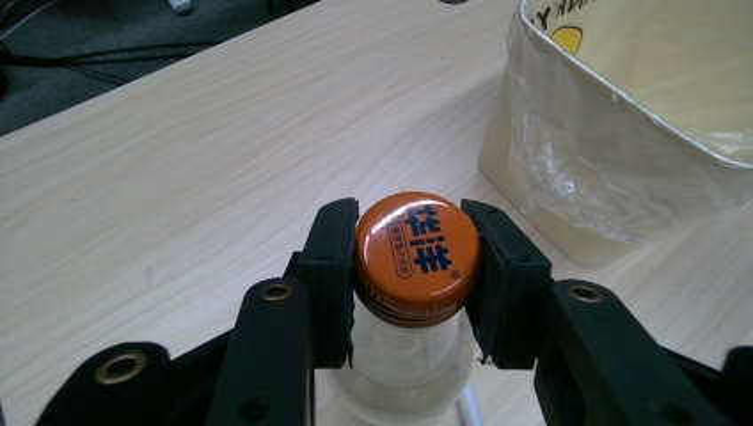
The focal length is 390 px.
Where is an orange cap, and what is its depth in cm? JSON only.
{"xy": [416, 235], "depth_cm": 8.8}
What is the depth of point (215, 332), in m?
0.275
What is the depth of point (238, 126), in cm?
37.1
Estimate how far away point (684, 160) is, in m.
0.181
